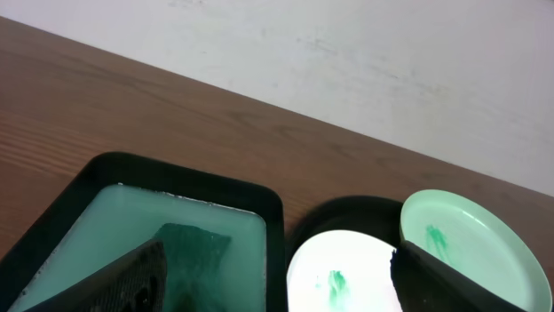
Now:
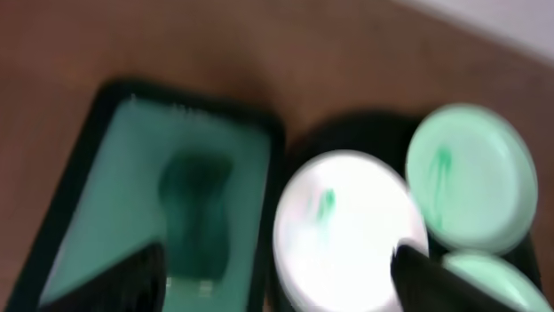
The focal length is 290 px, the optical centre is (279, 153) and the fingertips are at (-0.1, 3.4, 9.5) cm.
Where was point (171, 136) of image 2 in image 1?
[160, 215]
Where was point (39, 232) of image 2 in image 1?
out of view
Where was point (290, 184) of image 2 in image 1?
[294, 261]
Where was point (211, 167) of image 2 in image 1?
[208, 236]
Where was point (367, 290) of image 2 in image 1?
out of view
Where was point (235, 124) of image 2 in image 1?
[230, 211]
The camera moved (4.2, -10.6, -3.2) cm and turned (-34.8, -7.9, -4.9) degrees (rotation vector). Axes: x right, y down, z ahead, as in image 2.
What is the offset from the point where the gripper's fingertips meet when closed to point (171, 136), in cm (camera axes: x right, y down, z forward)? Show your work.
Match in image 1: (160, 215)
Lens distortion: small
With the camera's turn undone = (160, 215) rotated by (34.8, 7.9, 4.9) degrees = (202, 23)
Parallax in y = 23 − 136 = -113 px
Pixels from centre = 23 − 153 = -130 px
Depth = (focal length × move down − pixels from centre × move ahead) / parallax = (290 × (-10.6) − (-130) × (-3.2)) / (-113) = (-3074 − 416) / (-113) = -3490 / (-113) = 30.9 cm
Right of the camera = (x − centre x) × depth / focal length = (171 − 279) × 30.9 / 290 = -11.5 cm
Down from the camera = (y − centre y) × depth / focal length = (136 − 153) × 30.9 / 290 = -1.8 cm
From the fingertips = (right, down, depth) − fingertips = (-11.5, -1.8, 30.9) − (-0.1, 3.4, 9.5) = (-11.4, -5.2, 21.4) cm
If I closed now, would that point be between the fingertips? no
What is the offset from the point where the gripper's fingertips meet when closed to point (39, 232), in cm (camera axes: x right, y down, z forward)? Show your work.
Match in image 1: out of view, so can't triangulate
Depth by eye ≈ 25.0 cm
Right of the camera ≈ -21.1 cm
Down from the camera ≈ 6.9 cm
From the fingertips = (right, down, depth) − fingertips = (-21.1, 6.9, 25.0) − (-0.1, 3.4, 9.5) = (-21.0, 3.5, 15.5) cm
If I closed now, would that point be between the fingertips? no
